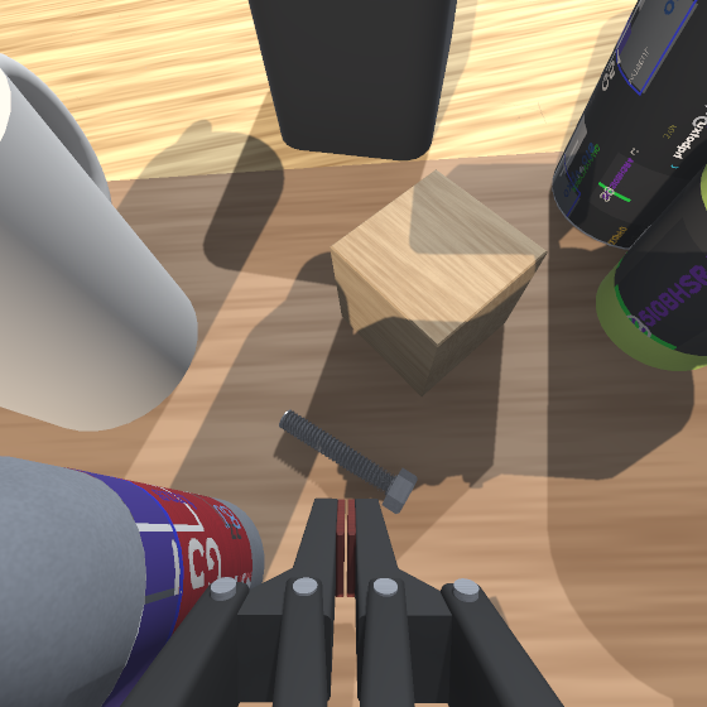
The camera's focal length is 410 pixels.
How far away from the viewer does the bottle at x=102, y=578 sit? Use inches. 2.3
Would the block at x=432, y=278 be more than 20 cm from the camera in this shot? no
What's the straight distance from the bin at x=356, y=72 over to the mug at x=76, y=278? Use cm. 14.0
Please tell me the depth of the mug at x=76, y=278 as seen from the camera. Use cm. 10.8
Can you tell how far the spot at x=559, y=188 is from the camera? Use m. 0.183
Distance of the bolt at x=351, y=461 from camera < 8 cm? no
